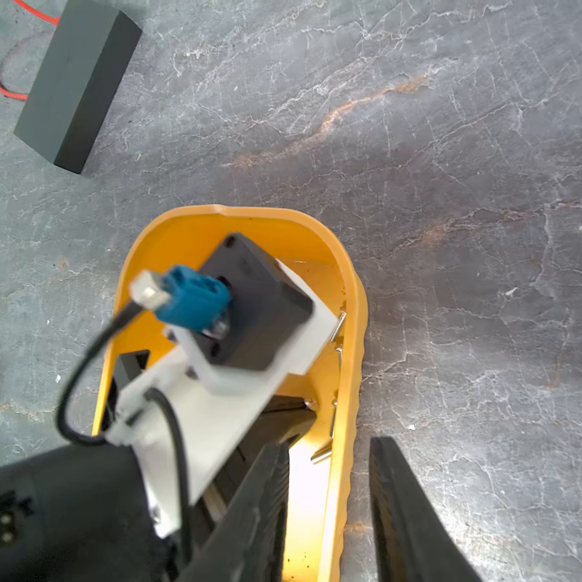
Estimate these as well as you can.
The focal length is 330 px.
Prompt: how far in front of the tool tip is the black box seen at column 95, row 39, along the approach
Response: 34cm along the approach axis.

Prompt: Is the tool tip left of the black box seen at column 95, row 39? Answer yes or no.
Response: No

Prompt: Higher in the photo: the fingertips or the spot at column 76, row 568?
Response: In the photo, the fingertips appear higher than the spot at column 76, row 568.

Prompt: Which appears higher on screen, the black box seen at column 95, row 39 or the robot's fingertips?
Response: In the image, the black box seen at column 95, row 39 appears higher than the robot's fingertips.

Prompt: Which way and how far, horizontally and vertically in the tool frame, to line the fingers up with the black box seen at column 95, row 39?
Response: It's 24cm to the left and 15cm up.

